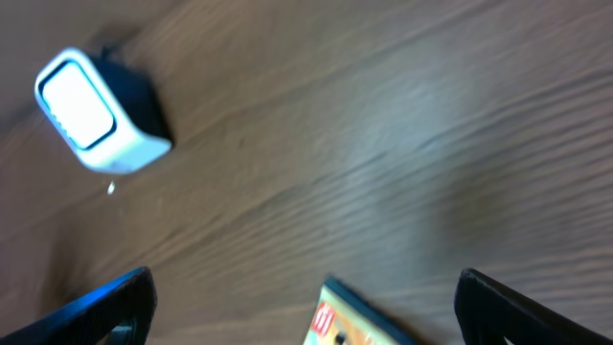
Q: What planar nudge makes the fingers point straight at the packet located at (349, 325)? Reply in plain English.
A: Shift it 4.2 cm to the right and 18.6 cm down.
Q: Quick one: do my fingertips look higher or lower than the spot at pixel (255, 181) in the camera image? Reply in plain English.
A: In the camera image, the fingertips appear lower than the spot at pixel (255, 181).
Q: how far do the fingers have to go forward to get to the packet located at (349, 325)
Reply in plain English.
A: Something like 13.7 cm.
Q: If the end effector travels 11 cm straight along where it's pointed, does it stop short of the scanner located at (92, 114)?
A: yes
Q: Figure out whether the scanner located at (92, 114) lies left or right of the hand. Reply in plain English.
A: Left, as far as I can tell.
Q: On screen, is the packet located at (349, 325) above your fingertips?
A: No.
